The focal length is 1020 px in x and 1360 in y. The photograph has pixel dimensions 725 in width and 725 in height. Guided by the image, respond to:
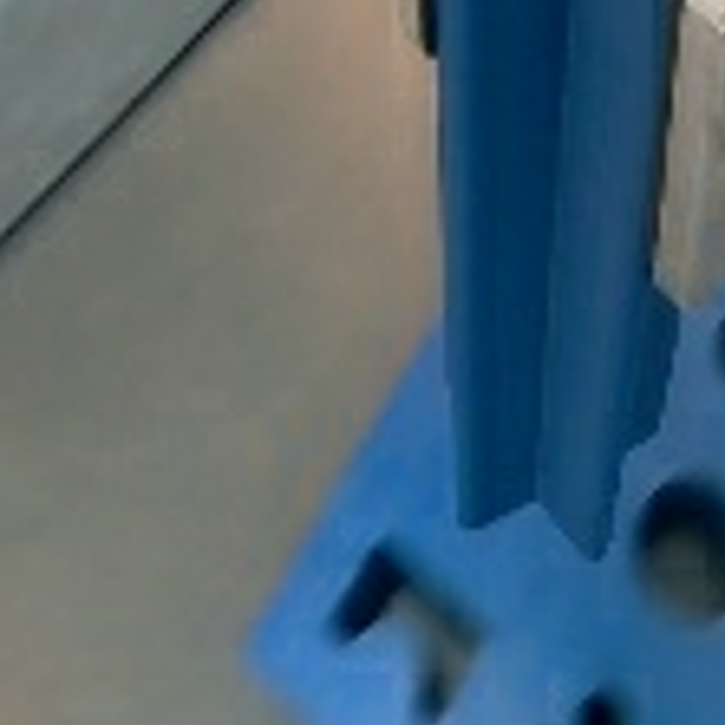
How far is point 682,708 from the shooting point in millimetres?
348

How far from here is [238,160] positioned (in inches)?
20.39

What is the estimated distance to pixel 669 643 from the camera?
13.99 inches

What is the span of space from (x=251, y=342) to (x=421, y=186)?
0.097m

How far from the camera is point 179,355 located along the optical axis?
49.0 centimetres

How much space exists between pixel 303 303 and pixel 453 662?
0.485 feet

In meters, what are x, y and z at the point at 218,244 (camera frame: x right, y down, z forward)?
(-0.067, -0.043, 0.505)

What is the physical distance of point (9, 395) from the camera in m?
0.501

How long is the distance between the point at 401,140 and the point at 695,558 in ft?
0.687

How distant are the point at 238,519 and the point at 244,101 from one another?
6.54 inches

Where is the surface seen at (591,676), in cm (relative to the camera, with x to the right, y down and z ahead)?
(8.2, 8.4, 35.8)

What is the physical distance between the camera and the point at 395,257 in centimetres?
48.4

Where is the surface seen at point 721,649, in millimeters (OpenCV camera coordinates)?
(128, 77, 350)

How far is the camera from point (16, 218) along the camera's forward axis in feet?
1.720

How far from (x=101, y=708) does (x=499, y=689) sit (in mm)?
176

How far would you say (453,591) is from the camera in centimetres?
37.8

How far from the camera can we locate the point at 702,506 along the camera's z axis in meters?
0.385

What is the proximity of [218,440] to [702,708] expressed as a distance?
23.0 cm
